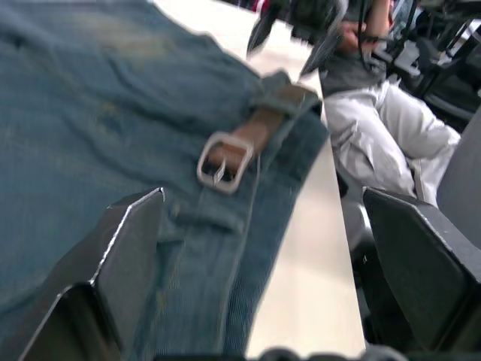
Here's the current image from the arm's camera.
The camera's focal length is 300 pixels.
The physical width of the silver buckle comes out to 0.04 m.
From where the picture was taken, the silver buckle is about 0.25 m away.
